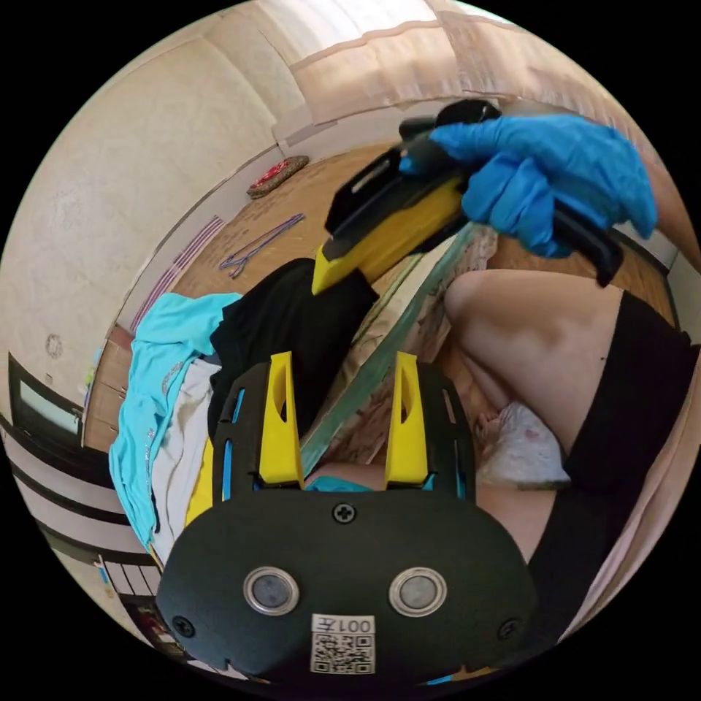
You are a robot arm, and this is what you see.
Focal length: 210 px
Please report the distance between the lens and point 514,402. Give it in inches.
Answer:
11.7 in
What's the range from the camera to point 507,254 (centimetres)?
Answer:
88.5 cm
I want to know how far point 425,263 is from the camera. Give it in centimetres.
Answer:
31.6 cm
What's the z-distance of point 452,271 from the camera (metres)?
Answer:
0.349 m
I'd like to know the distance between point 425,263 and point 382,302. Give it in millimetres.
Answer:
107 mm
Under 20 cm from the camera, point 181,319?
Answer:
no
